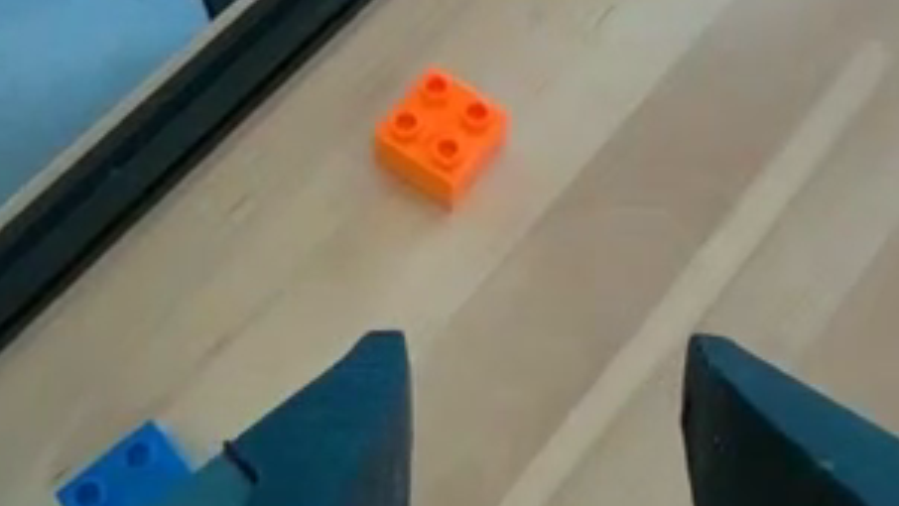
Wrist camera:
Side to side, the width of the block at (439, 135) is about 1.3 in.
